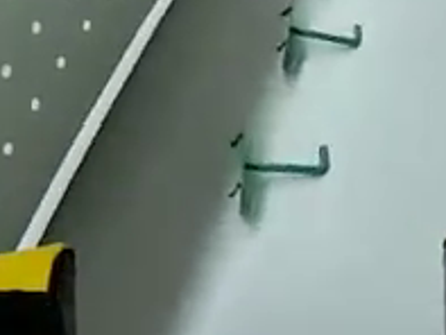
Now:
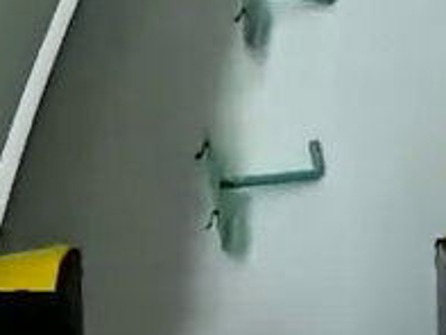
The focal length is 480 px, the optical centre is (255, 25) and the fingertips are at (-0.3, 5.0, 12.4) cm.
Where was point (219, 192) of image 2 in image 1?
[244, 171]
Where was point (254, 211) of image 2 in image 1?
[271, 193]
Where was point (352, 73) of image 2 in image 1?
[363, 99]
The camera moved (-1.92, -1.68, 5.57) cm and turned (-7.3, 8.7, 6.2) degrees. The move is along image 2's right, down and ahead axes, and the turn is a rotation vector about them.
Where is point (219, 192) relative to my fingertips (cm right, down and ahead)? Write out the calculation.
In image 1: (244, 171)
Lens distortion: small
Corrected for the turn = (244, 171) rotated by (7.3, -8.7, -6.2) degrees = (184, 112)
Disparity in y = 112 − 192 = -80 px
Pixels from centre = 112 − 25 = 87 px
Depth = (focal length × move down − pixels from centre × move ahead) / disparity = (480 × (-1.68) − 87 × 5.57) / (-80) = (-806.4 − 484.59) / (-80) = -1290.99 / (-80) = 16.1 cm
Right of the camera ≈ -1.3 cm
Down from the camera ≈ 5.9 cm
From the fingertips = (right, down, depth) − fingertips = (-1.3, 5.9, 16.1) − (-0.3, 5.0, 12.4) = (-1.0, 0.9, 3.7) cm
Between the fingers? no
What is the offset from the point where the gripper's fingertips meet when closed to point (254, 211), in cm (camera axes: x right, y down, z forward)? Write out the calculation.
In image 1: (271, 193)
Lens distortion: significant, but it mostly cancels in the depth
Corrected for the turn = (271, 193) rotated by (7.3, -8.7, -6.2) degrees = (213, 129)
Disparity in y = 129 − 211 = -82 px
Pixels from centre = 129 − 25 = 104 px
Depth = (focal length × move down − pixels from centre × move ahead) / disparity = (480 × (-1.68) − 104 × 5.57) / (-82) = (-806.4 − 579.28) / (-82) = -1385.68 / (-82) = 16.9 cm
Right of the camera ≈ 0.0 cm
Down from the camera ≈ 6.9 cm
From the fingertips = (right, down, depth) − fingertips = (0.0, 6.9, 16.9) − (-0.3, 5.0, 12.4) = (0.3, 1.9, 4.5) cm
Between the fingers? no
